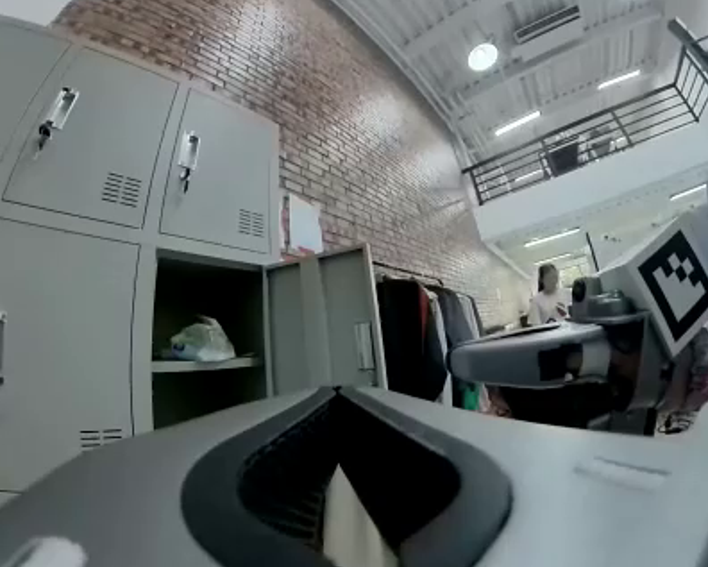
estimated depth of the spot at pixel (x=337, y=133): 178 centimeters
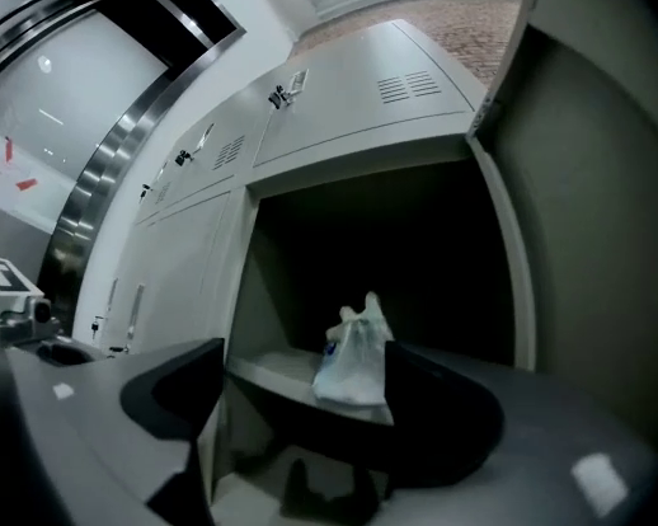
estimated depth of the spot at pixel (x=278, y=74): 34 centimeters
